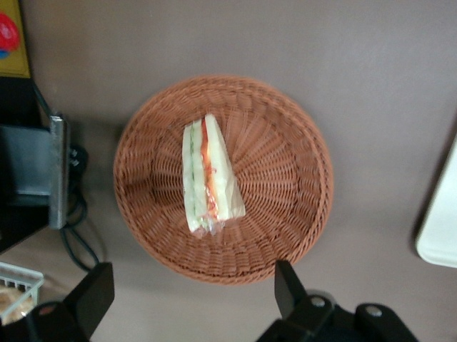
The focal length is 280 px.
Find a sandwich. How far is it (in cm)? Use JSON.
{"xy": [208, 179], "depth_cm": 31.8}
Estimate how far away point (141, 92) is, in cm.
39.7
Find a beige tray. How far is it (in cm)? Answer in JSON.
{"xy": [439, 228], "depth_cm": 40.2}
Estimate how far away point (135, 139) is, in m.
0.368
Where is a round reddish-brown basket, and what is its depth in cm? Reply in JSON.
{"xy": [300, 164], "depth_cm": 38.2}
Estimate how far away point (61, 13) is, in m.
0.378
